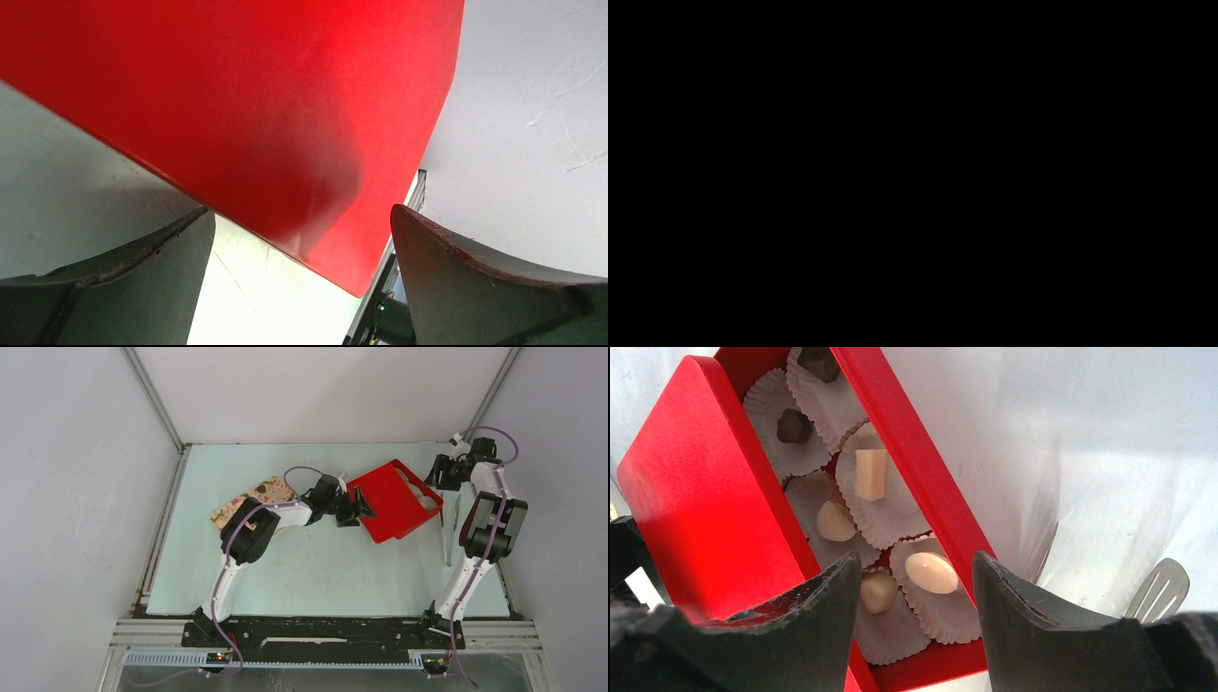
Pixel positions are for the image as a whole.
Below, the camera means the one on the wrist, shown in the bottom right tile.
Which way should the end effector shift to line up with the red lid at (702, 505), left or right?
left
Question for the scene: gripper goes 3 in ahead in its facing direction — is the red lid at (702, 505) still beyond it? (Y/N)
N
